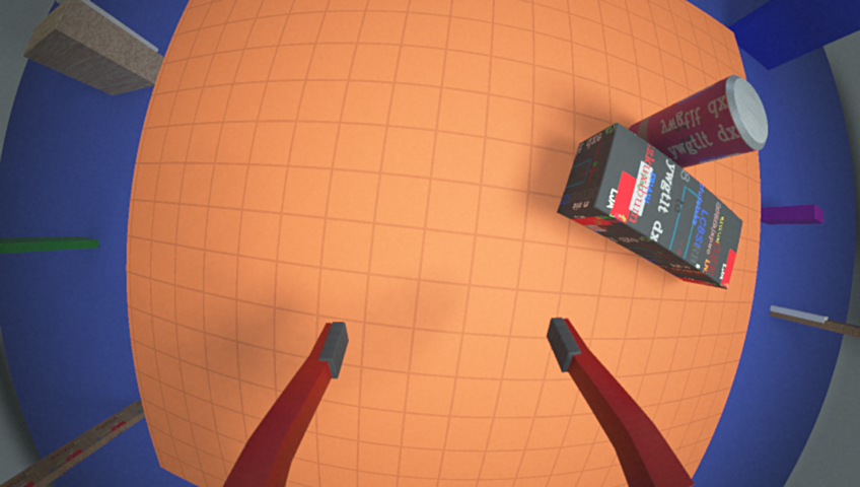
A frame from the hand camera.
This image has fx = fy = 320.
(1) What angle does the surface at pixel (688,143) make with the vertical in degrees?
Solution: 0°.
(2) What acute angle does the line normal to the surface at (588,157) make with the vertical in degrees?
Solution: 90°.
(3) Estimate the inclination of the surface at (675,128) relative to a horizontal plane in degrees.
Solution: 90°.
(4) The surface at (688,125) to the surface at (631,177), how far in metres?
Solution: 0.062 meters.
